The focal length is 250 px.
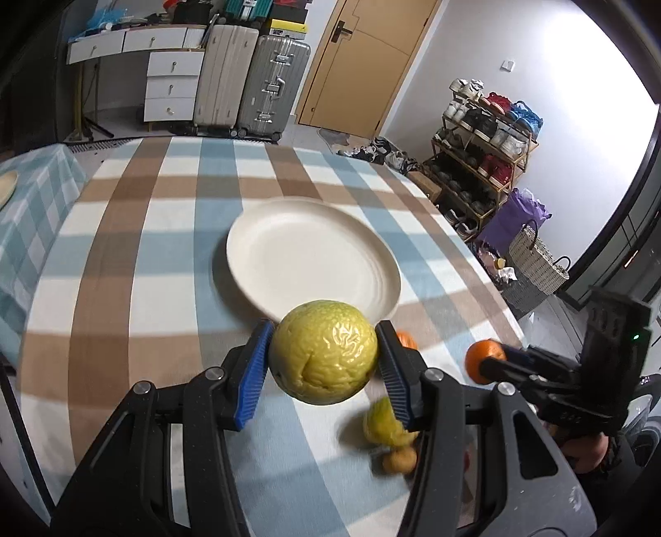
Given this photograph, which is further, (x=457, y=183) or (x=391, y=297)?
(x=457, y=183)

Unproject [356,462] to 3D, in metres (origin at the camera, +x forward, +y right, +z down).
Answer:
(0.171, 0.029, 0.181)

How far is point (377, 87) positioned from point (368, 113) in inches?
12.64

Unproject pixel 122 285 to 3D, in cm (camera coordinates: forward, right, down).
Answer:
(20.5, -21.2, 2.8)

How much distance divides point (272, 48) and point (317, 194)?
1.534 metres

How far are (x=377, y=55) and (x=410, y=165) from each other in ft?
3.989

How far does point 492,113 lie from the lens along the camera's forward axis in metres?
1.267

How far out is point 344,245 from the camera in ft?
1.187

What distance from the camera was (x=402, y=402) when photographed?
7.0 cm

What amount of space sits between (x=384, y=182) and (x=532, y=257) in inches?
37.20

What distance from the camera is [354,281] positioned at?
32.2cm

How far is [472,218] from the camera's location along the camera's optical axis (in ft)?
5.323

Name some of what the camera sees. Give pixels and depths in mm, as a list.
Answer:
- shoe rack (483, 136): 1347 mm
- large wrinkled yellow-green citrus (325, 351): 92 mm
- small brownish fruit (399, 461): 159 mm
- cream plate (306, 258): 321 mm

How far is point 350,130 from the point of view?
8.211ft

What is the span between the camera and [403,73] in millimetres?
2081

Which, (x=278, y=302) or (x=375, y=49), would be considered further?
(x=375, y=49)

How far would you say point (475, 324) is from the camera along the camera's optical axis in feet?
1.160
